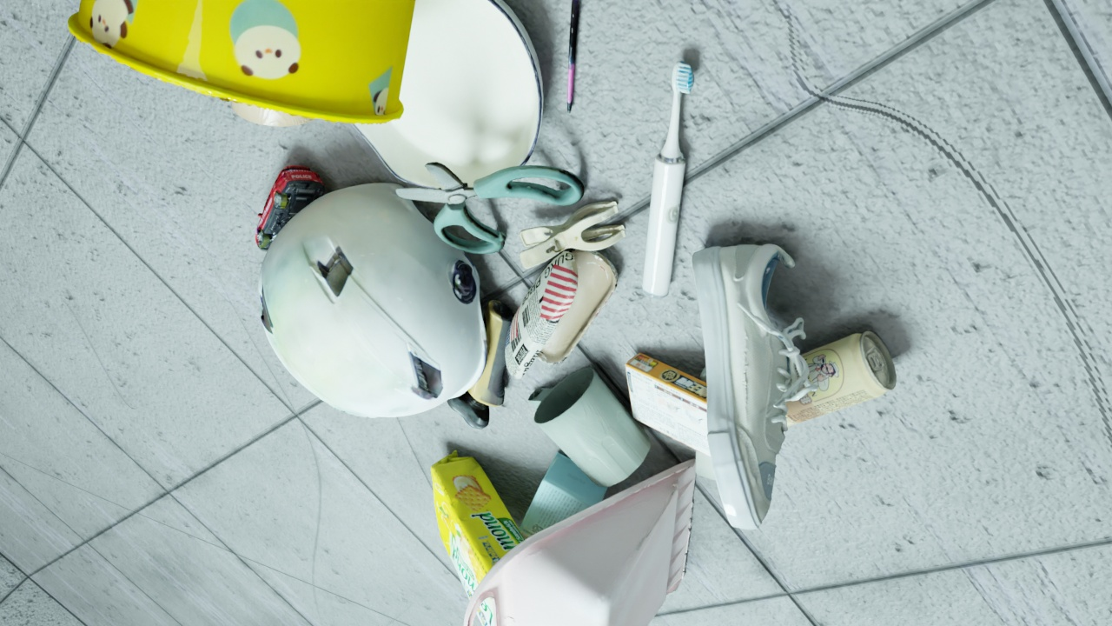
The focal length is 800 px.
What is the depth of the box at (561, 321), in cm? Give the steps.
Edge pixels: (597, 251), (512, 377)
Physical size parallel to the image plane: about 15.1 cm
Size in pixels = sqrt((597 - 512)^2 + (377 - 251)^2) = 152 px
Distance from the camera = focal length * physical size / size in pixels = 800 * 15.1 / 152 = 79.5 cm
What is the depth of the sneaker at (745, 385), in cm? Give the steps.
Edge pixels: (736, 244), (759, 525)
Physical size parallel to the image plane: about 23.7 cm
Size in pixels = sqrt((759 - 736)^2 + (525 - 244)^2) = 282 px
Distance from the camera = focal length * physical size / size in pixels = 800 * 23.7 / 282 = 67.2 cm
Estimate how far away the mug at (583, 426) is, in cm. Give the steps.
Edge pixels: (555, 383), (630, 476)
Physical size parallel to the image plane: about 13.1 cm
Size in pixels = sqrt((630 - 555)^2 + (476 - 383)^2) = 119 px
Distance from the camera = focal length * physical size / size in pixels = 800 * 13.1 / 119 = 88.1 cm
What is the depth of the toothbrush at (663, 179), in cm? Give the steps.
Edge pixels: (681, 62), (654, 296)
Physical size parallel to the image plane: about 20.3 cm
Size in pixels = sqrt((681 - 654)^2 + (296 - 62)^2) = 236 px
Distance from the camera = focal length * physical size / size in pixels = 800 * 20.3 / 236 = 68.8 cm
